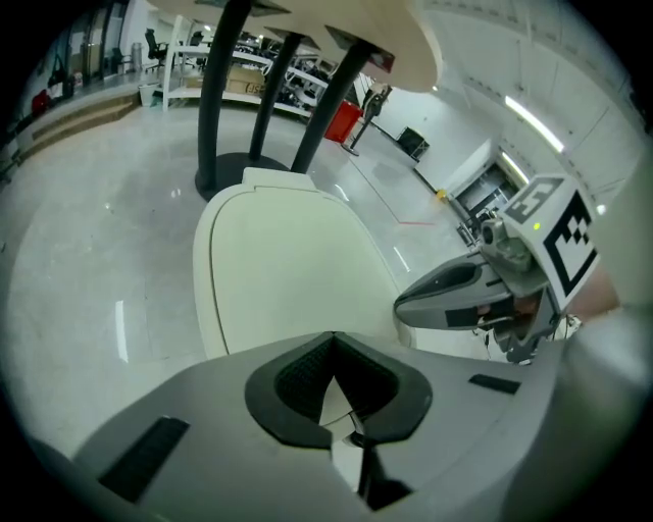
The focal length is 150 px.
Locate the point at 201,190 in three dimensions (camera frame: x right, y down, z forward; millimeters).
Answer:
(-568, -303, 533)

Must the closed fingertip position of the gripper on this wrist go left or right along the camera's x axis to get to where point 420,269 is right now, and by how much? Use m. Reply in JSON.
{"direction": "right", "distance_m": 0.684}

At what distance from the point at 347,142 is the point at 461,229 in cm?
290.2

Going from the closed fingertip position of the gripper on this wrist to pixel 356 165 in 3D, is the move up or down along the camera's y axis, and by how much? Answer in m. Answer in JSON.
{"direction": "up", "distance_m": 1.104}

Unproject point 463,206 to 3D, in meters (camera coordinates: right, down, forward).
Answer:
(5.523, -2.120, 4.929)

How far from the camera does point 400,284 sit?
84.5 cm

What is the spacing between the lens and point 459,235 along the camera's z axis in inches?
106.46

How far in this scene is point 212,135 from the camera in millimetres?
376

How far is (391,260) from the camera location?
92.1 centimetres

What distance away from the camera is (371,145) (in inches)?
114.37

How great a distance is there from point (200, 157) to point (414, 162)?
5.379 m

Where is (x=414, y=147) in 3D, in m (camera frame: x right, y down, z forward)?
(2.459, -3.191, 3.505)

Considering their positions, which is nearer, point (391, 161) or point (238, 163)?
point (238, 163)

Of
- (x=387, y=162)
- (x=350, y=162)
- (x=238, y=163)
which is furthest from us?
(x=387, y=162)

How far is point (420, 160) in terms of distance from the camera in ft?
12.748

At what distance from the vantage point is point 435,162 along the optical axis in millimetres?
3568

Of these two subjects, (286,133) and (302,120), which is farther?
(302,120)

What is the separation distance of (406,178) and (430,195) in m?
1.052

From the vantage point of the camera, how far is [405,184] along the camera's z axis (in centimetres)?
233.6

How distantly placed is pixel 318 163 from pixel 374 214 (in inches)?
24.95

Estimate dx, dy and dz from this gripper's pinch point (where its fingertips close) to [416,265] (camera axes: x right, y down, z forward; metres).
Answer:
(0.647, 0.004, 0.945)

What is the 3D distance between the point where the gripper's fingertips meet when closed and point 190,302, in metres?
0.483

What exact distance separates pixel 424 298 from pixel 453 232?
3272 millimetres

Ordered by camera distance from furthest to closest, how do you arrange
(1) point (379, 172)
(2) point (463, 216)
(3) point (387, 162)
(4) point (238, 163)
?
(2) point (463, 216) → (3) point (387, 162) → (1) point (379, 172) → (4) point (238, 163)

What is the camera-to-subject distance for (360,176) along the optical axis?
56.50 inches

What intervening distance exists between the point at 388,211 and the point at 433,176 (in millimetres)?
4092

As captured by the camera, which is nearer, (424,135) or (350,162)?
(350,162)
